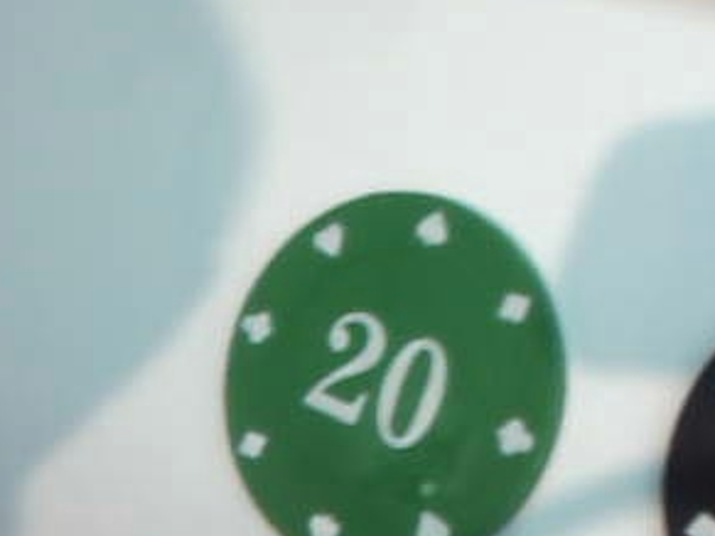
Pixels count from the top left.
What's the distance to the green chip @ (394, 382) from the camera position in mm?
114
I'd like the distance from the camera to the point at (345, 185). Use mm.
121
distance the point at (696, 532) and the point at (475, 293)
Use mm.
31
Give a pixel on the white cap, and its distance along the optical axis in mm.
white cap not visible
